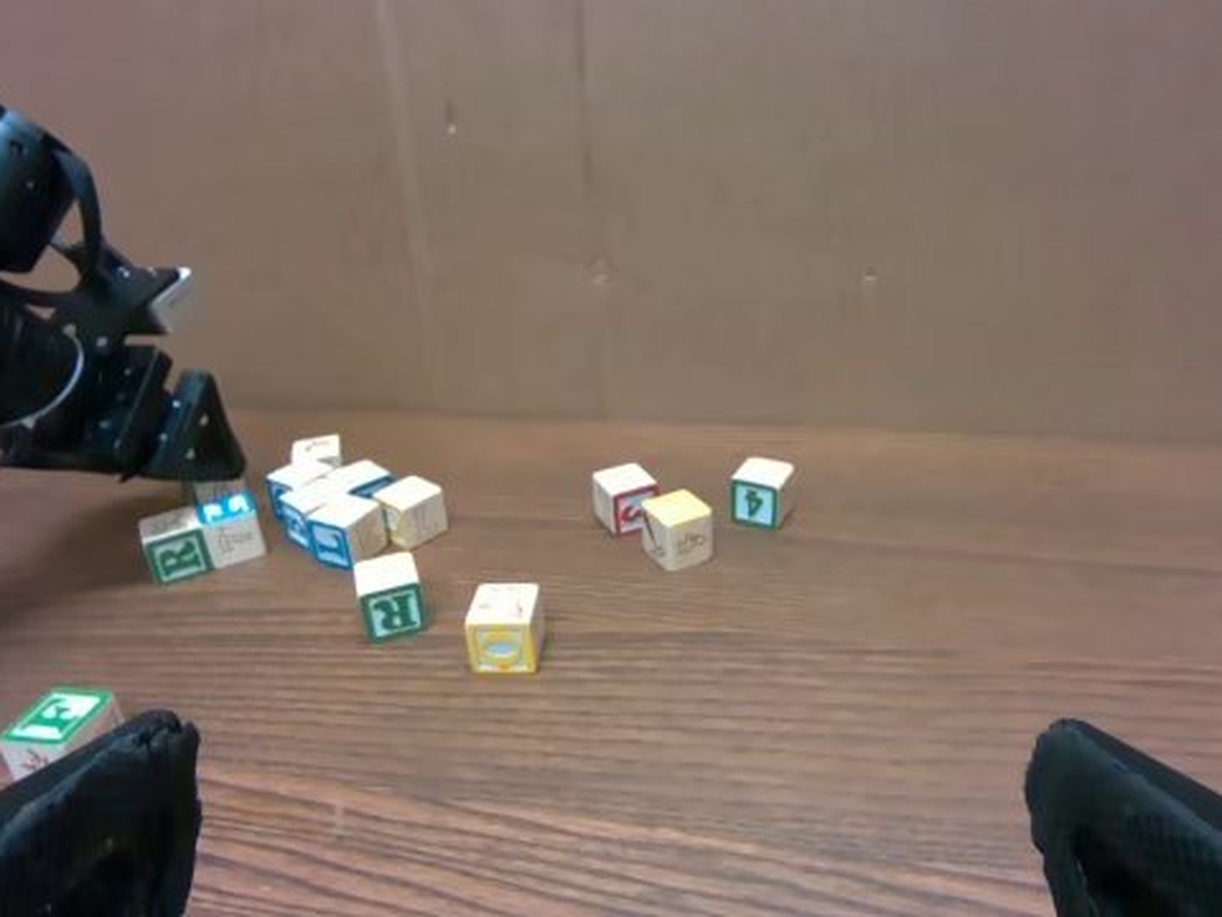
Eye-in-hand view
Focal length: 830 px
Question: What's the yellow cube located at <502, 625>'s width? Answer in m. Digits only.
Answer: 0.035

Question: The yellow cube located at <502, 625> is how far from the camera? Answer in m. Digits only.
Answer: 0.371

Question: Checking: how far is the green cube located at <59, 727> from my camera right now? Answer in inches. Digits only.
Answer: 12.7

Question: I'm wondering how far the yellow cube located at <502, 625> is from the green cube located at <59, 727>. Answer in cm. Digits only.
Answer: 17.8

